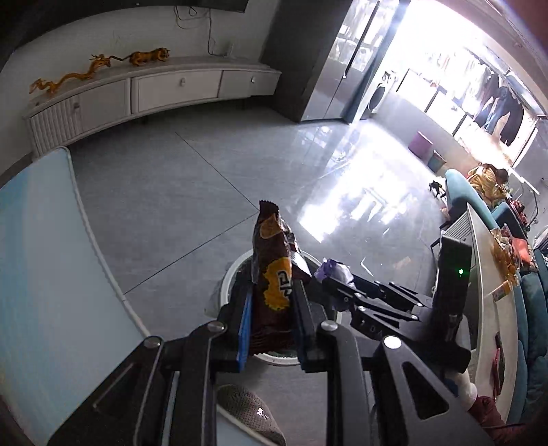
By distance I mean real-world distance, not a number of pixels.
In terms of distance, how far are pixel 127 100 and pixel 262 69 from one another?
1005 mm

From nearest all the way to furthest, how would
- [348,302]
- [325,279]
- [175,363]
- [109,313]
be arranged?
[175,363]
[109,313]
[348,302]
[325,279]

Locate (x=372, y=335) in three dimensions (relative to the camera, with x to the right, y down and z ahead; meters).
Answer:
(0.079, 0.080, 0.135)

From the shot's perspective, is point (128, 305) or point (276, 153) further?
point (276, 153)

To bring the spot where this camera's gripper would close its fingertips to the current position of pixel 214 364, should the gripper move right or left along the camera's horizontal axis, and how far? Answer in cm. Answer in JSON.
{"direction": "left", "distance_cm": 2.1}

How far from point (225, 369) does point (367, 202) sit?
1337mm

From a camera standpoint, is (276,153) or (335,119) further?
(335,119)

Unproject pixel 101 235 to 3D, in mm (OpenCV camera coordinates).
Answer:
(-617, 15, 581)

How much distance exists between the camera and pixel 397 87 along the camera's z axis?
8.461 ft

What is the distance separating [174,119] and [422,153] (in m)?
3.531

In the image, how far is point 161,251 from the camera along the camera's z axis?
0.639 metres

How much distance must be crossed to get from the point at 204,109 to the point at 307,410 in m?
1.820

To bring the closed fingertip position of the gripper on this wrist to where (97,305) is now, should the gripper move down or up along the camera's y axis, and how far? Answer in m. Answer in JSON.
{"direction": "down", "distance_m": 0.025}

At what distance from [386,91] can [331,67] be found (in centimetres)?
218.5

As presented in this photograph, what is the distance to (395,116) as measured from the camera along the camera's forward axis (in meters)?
2.867

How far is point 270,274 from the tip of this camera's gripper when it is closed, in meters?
0.017

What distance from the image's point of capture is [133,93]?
2.501 feet

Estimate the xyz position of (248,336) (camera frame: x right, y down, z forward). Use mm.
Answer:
(-11, 48, 88)

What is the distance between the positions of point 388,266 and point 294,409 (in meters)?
0.808

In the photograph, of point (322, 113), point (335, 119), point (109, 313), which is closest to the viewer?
point (109, 313)

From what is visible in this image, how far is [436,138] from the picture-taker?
2512mm

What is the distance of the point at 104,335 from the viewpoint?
0.356 ft

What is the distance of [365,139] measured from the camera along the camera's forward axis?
2070mm

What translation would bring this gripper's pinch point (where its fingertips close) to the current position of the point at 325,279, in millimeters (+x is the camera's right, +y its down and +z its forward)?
(58, 17, 85)

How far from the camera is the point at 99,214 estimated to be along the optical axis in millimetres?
621

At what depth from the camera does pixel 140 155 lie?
2.862 ft

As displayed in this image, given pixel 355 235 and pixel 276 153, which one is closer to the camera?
pixel 355 235
